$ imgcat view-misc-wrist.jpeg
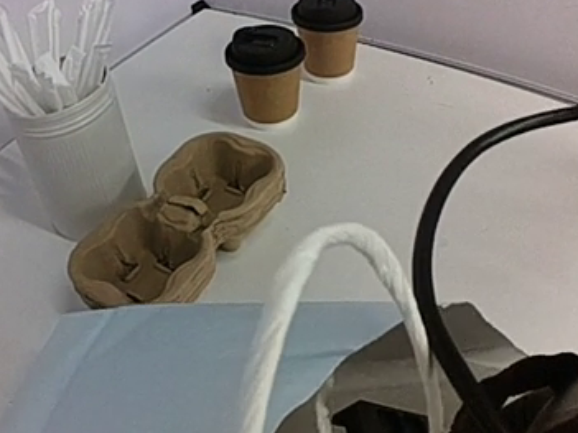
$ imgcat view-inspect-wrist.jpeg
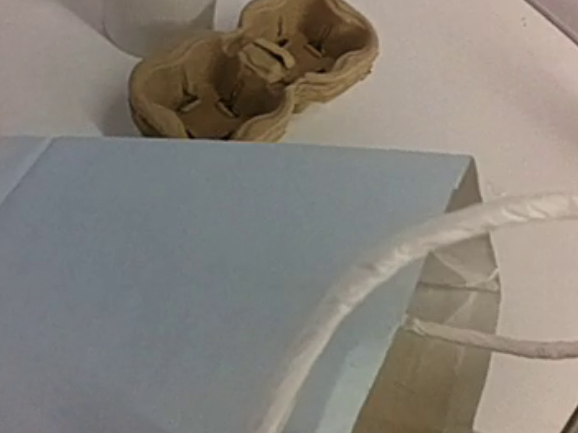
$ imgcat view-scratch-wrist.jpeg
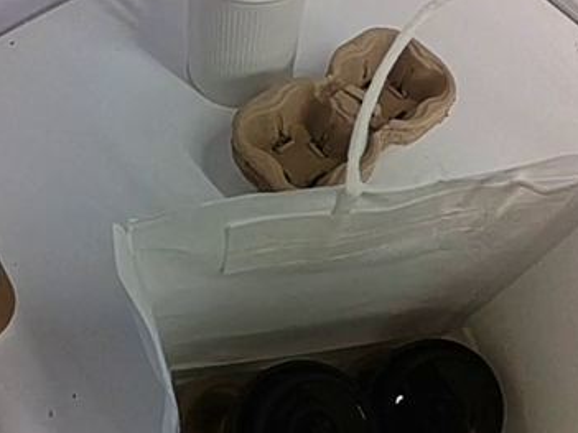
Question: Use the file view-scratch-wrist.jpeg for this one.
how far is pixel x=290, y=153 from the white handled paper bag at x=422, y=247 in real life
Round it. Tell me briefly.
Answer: The distance is about 25 centimetres.

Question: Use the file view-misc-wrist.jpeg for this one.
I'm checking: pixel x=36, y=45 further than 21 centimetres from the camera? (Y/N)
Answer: Y

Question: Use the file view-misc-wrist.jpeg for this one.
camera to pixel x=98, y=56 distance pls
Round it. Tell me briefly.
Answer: It's roughly 41 centimetres from the lens.

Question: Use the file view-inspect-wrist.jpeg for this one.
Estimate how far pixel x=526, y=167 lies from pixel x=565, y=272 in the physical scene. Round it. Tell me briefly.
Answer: Estimated: 11 centimetres.

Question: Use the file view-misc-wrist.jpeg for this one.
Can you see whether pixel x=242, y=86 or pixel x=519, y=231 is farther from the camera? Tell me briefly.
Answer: The more distant is pixel x=242, y=86.

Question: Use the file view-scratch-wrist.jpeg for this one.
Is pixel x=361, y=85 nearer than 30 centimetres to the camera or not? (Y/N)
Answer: N

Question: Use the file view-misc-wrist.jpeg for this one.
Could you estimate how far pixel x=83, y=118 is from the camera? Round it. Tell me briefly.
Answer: Roughly 44 centimetres.

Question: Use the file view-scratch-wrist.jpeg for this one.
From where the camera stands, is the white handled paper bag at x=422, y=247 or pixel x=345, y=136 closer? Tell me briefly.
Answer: The white handled paper bag at x=422, y=247 is nearer the lens.

